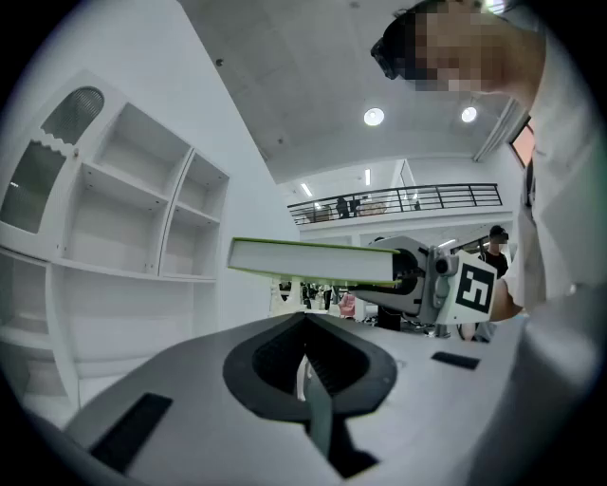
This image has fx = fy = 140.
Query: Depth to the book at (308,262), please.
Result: 115 mm.
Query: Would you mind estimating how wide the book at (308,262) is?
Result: 30 mm.
